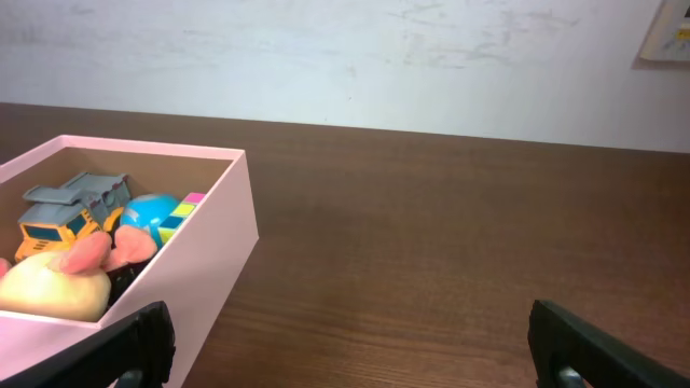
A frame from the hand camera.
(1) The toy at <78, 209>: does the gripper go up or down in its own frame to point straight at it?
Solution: down
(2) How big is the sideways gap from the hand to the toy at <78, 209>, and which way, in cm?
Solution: 22.7 cm left
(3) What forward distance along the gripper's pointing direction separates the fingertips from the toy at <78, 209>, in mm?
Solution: ~190 mm
